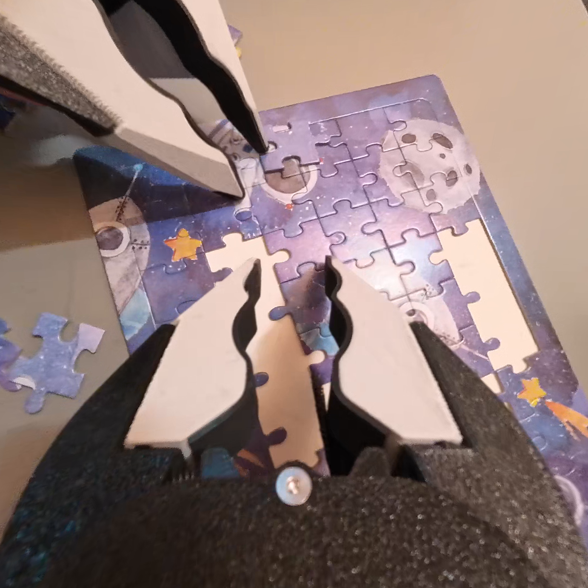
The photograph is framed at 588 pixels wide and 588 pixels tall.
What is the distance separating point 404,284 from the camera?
16.4cm

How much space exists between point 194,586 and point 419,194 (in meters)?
0.186

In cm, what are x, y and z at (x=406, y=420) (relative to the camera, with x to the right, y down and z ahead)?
(2.4, 2.8, 6.6)

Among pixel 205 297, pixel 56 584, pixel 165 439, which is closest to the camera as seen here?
pixel 56 584

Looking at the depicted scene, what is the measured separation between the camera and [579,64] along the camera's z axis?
0.207m

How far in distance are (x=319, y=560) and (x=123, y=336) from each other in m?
0.130

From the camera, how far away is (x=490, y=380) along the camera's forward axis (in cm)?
16.2

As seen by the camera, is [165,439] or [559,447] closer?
[165,439]

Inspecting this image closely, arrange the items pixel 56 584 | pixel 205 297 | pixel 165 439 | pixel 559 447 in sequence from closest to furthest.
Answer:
1. pixel 56 584
2. pixel 165 439
3. pixel 205 297
4. pixel 559 447

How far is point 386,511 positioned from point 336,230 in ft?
0.445

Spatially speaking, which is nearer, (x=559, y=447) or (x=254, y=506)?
(x=254, y=506)

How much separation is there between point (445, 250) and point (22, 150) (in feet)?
0.739

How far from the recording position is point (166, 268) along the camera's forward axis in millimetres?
150

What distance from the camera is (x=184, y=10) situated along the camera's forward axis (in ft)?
0.356

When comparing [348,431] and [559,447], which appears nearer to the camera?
[348,431]

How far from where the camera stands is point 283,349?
151 millimetres

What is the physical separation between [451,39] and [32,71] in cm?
23.4

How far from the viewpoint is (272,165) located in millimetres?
166

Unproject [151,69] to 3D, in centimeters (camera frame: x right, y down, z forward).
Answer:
(-6.7, -10.5, 14.3)

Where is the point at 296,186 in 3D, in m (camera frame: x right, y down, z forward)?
(0.002, -0.059, 0.166)

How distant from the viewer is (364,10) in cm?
19.2

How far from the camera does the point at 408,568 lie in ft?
0.140

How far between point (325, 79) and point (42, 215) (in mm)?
169
